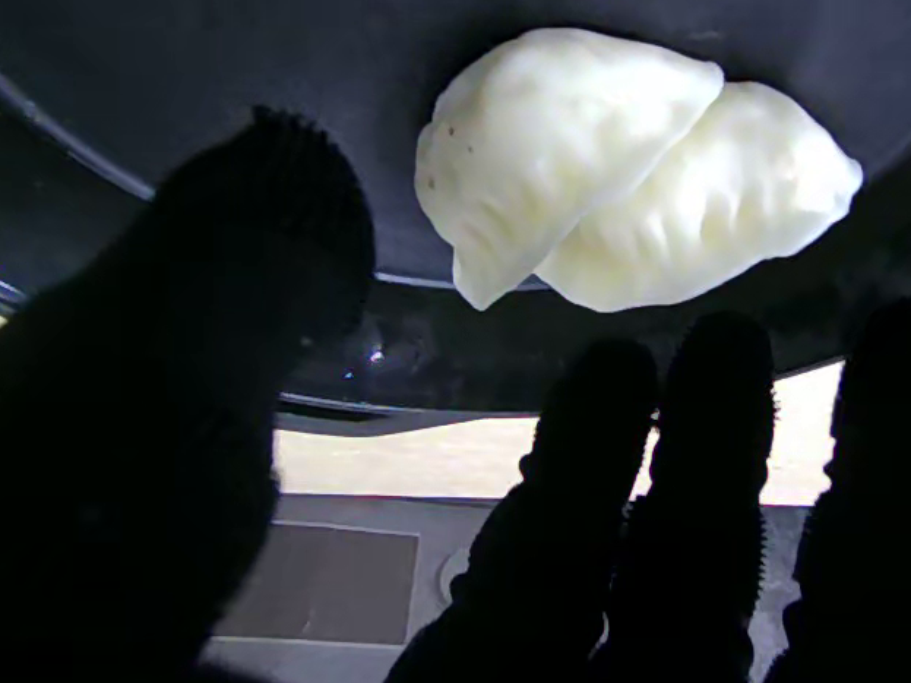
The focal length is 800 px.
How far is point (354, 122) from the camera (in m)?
0.16
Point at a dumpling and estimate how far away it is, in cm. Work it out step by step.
Pixel: (563, 113)
Endpoints: (433, 224), (653, 45)
Span in pixels = √((653 − 433)² + (224 − 45)²) = 284 px
Real span ≈ 5.3 cm
Distance from the camera = focal length × real span / span in pixels = 800 × 5.3 / 284 = 14.9 cm
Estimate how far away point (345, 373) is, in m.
0.20
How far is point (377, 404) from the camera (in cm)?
20.4
